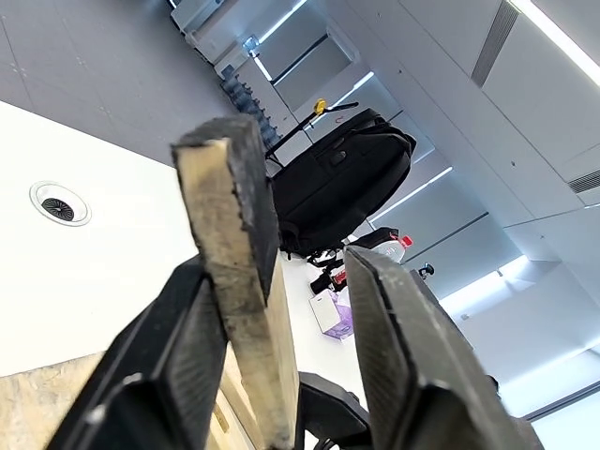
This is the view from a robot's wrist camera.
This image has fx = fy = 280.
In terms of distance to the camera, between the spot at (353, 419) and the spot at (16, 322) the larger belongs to the spot at (16, 322).
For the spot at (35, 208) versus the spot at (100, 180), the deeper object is the spot at (100, 180).
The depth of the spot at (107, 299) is 28.8 cm.
